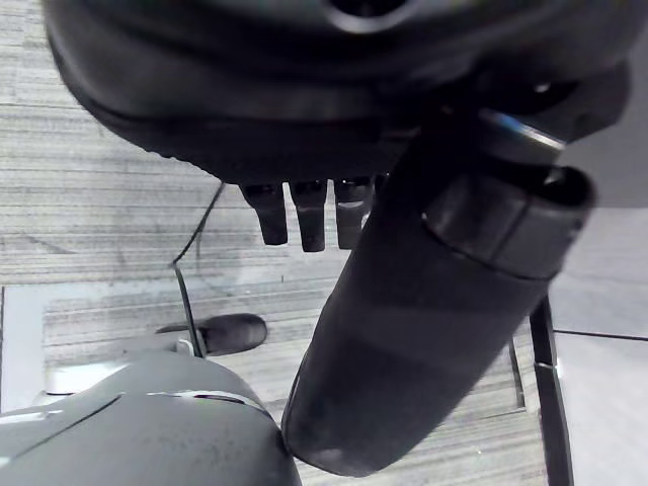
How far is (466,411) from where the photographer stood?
2.232ft

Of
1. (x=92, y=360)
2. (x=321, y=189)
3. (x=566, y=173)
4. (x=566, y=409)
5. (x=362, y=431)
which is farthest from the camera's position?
(x=566, y=409)

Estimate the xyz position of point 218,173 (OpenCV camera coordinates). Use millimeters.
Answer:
(-36, -25, 94)

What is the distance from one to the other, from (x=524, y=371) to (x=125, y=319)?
0.852 m

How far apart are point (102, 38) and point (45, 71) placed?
75.1cm

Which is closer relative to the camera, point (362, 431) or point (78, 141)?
point (362, 431)

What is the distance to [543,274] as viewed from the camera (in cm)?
4.8

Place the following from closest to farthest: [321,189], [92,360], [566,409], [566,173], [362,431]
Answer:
[566,173]
[362,431]
[321,189]
[92,360]
[566,409]

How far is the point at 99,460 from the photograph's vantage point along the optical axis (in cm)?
8.7

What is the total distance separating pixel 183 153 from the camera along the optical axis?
70 mm

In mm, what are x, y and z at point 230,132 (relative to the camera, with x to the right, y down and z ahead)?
(-21, -24, 60)

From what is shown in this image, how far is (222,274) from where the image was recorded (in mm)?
578

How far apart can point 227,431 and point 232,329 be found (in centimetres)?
48.1

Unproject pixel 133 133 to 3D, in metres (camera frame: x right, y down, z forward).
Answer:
(-0.041, -0.024, 0.062)

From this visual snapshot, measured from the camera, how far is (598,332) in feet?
2.024

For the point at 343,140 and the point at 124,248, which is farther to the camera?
the point at 124,248

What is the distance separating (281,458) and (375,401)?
0.294 ft

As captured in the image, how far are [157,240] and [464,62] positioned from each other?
24.25 inches

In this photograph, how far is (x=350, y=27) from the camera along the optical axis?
1.54 inches

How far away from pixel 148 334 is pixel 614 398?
0.867m

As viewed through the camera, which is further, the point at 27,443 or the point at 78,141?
the point at 78,141

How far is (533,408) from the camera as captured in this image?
29.06 inches

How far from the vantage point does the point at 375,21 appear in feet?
0.127
